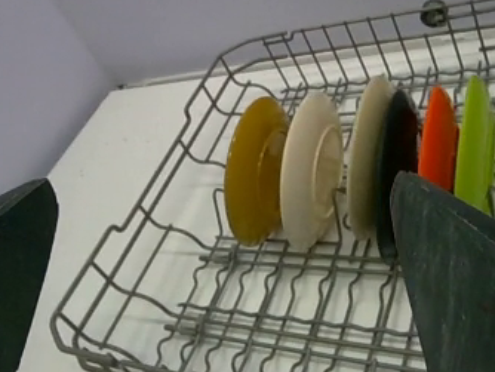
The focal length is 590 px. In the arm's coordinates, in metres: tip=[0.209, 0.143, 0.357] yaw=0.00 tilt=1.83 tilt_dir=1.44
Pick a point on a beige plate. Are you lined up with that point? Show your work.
Beige plate: pixel (310, 174)
Where the gripper would land if it went straight down: below the picture
Offset right in the picture ≈ -0.042 m
Offset up in the picture ≈ 0.277 m
Picture right, in the arm's axes = (cos(yaw), sin(yaw)) = (cos(0.00), sin(0.00)) = (1.000, 0.000)
Picture up, in the arm's axes = (-sin(yaw), cos(yaw)) = (0.000, 1.000)
Move = offset right · picture right + offset up · picture up = -0.042 · (1.000, 0.000) + 0.277 · (0.000, 1.000) = (-0.042, 0.277) m
New position = tip + move = (0.209, 0.143) + (-0.042, 0.277) = (0.167, 0.420) m
Length of the move = √((-0.042)² + 0.277²) = 0.280 m
Lined up (within 0.02 m)? 0.280 ≥ 0.02, so no
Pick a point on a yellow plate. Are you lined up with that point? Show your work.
Yellow plate: pixel (251, 177)
Where the gripper would land if it went straight down: below the picture
Offset right in the picture ≈ -0.099 m
Offset up in the picture ≈ 0.308 m
Picture right, in the arm's axes = (cos(yaw), sin(yaw)) = (cos(0.00), sin(0.00)) = (1.000, 0.000)
Picture up, in the arm's axes = (-sin(yaw), cos(yaw)) = (0.000, 1.000)
Move = offset right · picture right + offset up · picture up = -0.099 · (1.000, 0.000) + 0.308 · (0.000, 1.000) = (-0.099, 0.308) m
New position = tip + move = (0.209, 0.143) + (-0.099, 0.308) = (0.110, 0.451) m
Length of the move = √((-0.099)² + 0.308²) = 0.324 m
Lined up (within 0.02 m)? 0.324 ≥ 0.02, so no
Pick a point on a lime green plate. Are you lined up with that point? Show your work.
Lime green plate: pixel (479, 129)
Where the gripper would land if it went straight down: below the picture
Offset right in the picture ≈ 0.093 m
Offset up in the picture ≈ 0.227 m
Picture right, in the arm's axes = (cos(yaw), sin(yaw)) = (cos(0.00), sin(0.00)) = (1.000, 0.000)
Picture up, in the arm's axes = (-sin(yaw), cos(yaw)) = (0.000, 1.000)
Move = offset right · picture right + offset up · picture up = 0.093 · (1.000, 0.000) + 0.227 · (0.000, 1.000) = (0.093, 0.227) m
New position = tip + move = (0.209, 0.143) + (0.093, 0.227) = (0.302, 0.370) m
Length of the move = √(0.093² + 0.227²) = 0.245 m
Lined up (within 0.02 m)? 0.245 ≥ 0.02, so no
